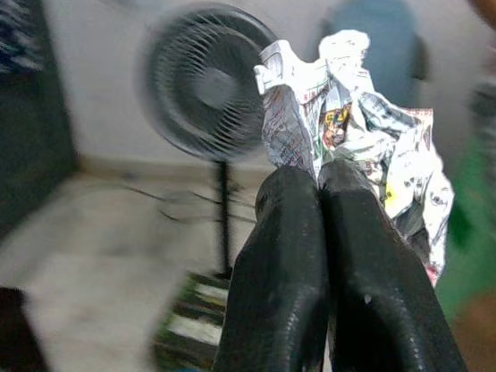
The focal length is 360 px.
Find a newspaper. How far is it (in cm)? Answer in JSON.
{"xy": [326, 114], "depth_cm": 11.2}
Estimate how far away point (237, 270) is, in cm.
6.4
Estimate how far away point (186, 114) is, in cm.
63.3
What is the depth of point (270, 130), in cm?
11.2
